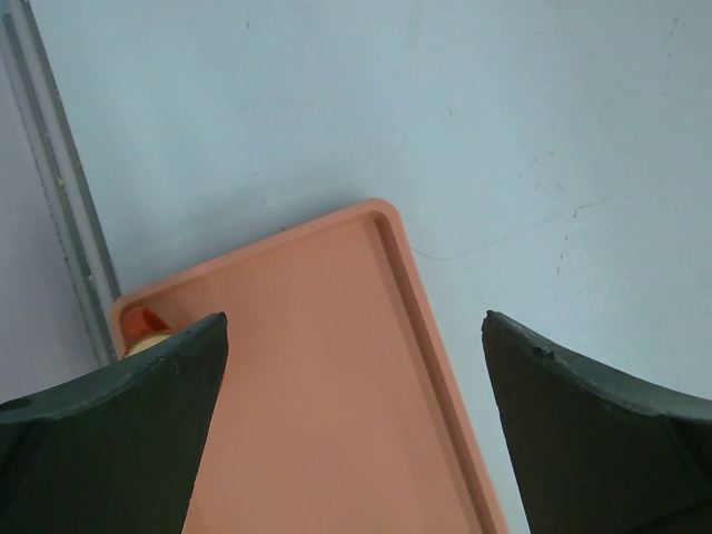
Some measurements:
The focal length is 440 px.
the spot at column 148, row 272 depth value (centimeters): 35
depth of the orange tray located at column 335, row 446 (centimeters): 33
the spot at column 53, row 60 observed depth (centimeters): 34
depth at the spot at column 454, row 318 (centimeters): 34
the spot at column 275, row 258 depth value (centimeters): 33
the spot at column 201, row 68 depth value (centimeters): 34
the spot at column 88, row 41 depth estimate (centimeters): 34
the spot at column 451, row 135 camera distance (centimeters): 34
